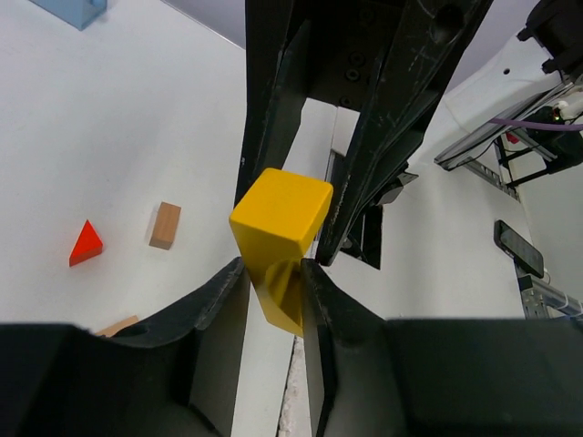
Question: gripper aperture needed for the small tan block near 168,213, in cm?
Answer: 2.5

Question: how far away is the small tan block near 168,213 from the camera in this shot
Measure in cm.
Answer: 42.5

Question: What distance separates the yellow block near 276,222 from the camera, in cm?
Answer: 10.5

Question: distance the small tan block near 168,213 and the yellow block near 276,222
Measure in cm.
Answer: 34.9

